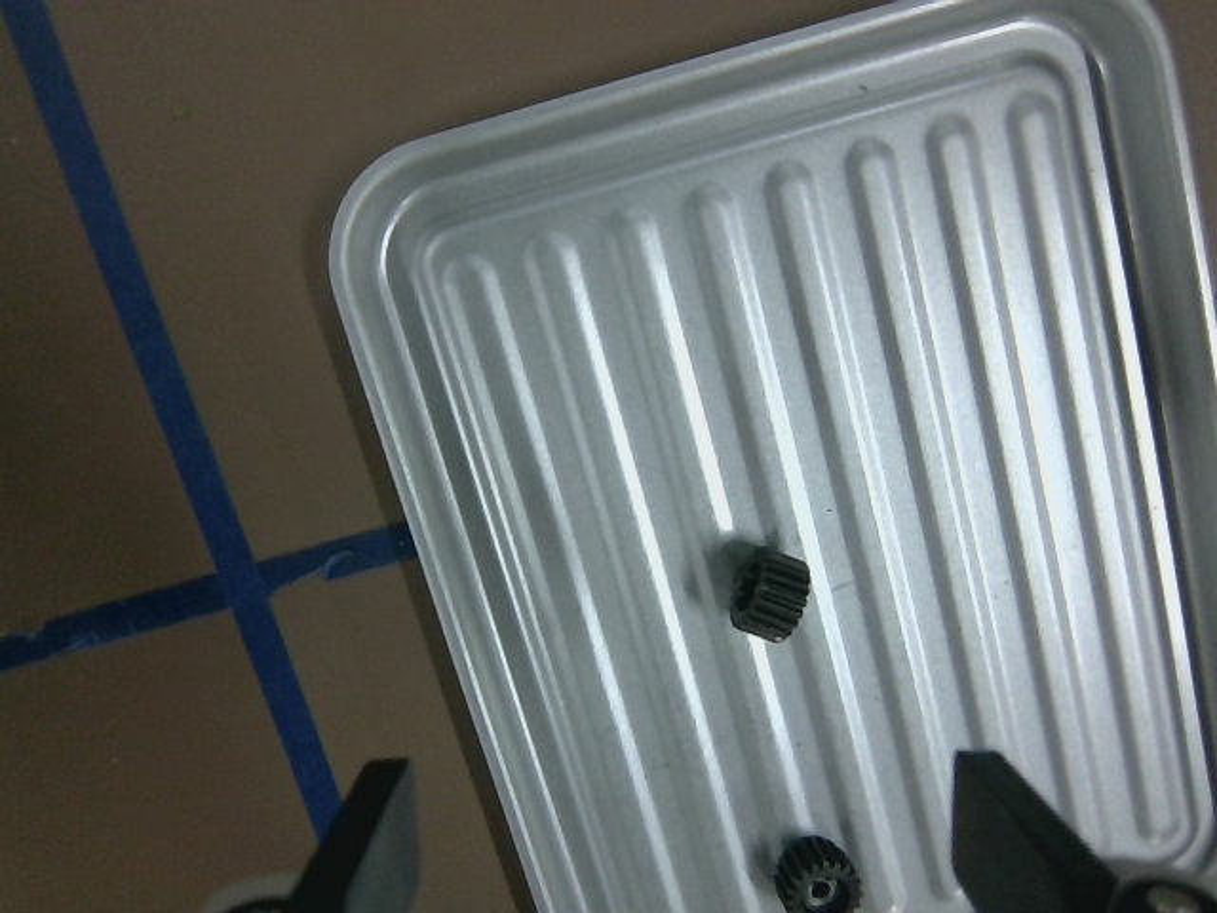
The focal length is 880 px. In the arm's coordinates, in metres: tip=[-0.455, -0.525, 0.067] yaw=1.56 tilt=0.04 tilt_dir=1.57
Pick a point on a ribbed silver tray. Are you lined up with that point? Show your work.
Ribbed silver tray: pixel (843, 293)
Where the gripper would land: (647, 644)
Offset right in the picture ≈ 0.050 m
Offset up in the picture ≈ 0.090 m
Picture right, in the arm's axes = (cos(yaw), sin(yaw)) = (cos(1.56), sin(1.56)) = (0.011, 1.000)
Picture up, in the arm's axes = (-sin(yaw), cos(yaw)) = (-1.000, 0.011)
Move = offset right × picture right + offset up × picture up = 0.050 × (0.011, 1.000) + 0.090 × (-1.000, 0.011) = (-0.089, 0.051) m
Goal = tip + move = (-0.455, -0.525) + (-0.089, 0.051) = (-0.544, -0.474) m
Distance to move = √((-0.089)² + 0.051²) = 0.103 m
Lined up (within 0.02 m)? 0.103 ≥ 0.02, so no
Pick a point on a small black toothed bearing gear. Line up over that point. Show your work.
Small black toothed bearing gear: pixel (818, 879)
Where the gripper would land: (647, 644)
Offset right in the picture ≈ 0.045 m
Offset up in the picture ≈ -0.066 m
Picture right, in the arm's axes = (cos(yaw), sin(yaw)) = (cos(1.56), sin(1.56)) = (0.011, 1.000)
Picture up, in the arm's axes = (-sin(yaw), cos(yaw)) = (-1.000, 0.011)
Move = offset right × picture right + offset up × picture up = 0.045 × (0.011, 1.000) + (-0.066) × (-1.000, 0.011) = (0.066, 0.044) m
Goal = tip + move = (-0.455, -0.525) + (0.066, 0.044) = (-0.389, -0.481) m
Distance to move = √(0.066² + 0.044²) = 0.079 m
Lined up before the move (within 0.02 m)? 0.079 ≥ 0.02, so no
